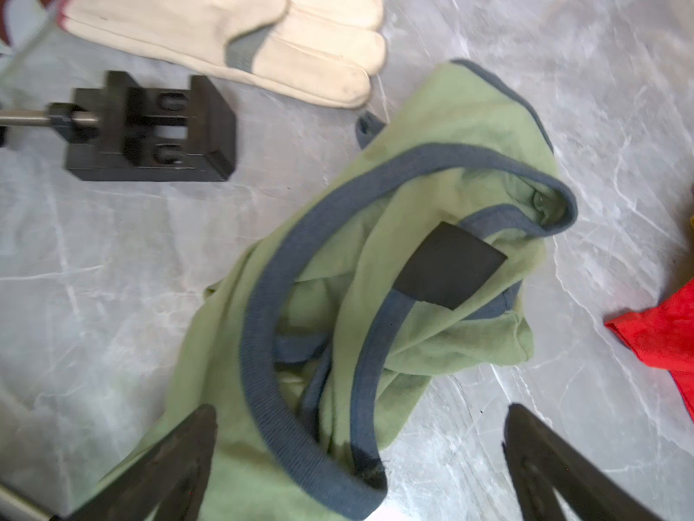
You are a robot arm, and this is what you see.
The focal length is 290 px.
From the viewpoint of this photo, the point at (x=389, y=480) is 0.211 m away.
Looking through the camera, the point at (x=671, y=76) is about 0.288 m away.
Of the point at (x=175, y=209) and the point at (x=521, y=193), the shallower in depth is the point at (x=521, y=193).
Relative to the camera, the point at (x=684, y=321) sits at a depth of 0.230 m.
The estimated depth of the point at (x=362, y=144) from the camera is 0.242 m.
